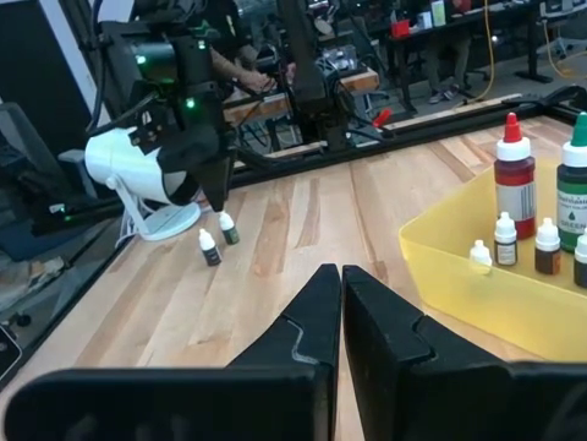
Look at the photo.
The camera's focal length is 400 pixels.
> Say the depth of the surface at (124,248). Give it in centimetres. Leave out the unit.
64.2
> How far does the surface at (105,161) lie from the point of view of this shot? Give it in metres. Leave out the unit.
0.584
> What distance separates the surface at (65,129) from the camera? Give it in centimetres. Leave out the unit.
282.0
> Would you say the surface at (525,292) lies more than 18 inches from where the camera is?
no
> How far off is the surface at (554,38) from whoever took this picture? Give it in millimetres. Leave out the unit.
4506
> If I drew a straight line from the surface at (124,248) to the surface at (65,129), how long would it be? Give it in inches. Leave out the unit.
103.8
